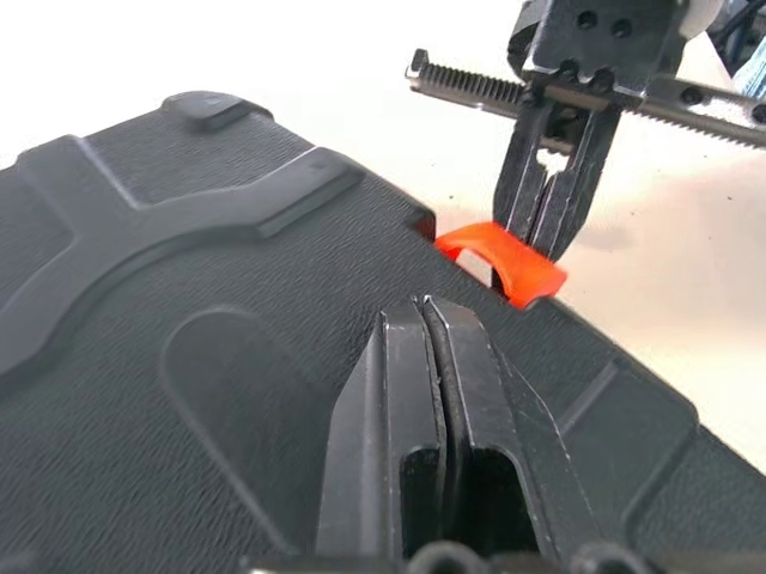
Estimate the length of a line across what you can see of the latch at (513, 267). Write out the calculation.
Actual size ~ 3.1 cm
Edge pixels: (460, 228), (549, 295)
Size in the image = sqrt((549 - 460)**2 + (295 - 228)**2) = 111 px
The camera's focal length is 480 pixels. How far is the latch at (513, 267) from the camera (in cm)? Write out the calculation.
Depth = focal length * actual size / size in the image = 480 * 3.1 / 111 = 13.4 cm
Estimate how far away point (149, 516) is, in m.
0.084
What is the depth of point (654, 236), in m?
0.206
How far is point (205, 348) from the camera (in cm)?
10.3
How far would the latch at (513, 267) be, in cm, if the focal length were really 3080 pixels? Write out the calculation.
Depth = focal length * actual size / size in the image = 3080 * 3.1 / 111 = 86.0 cm
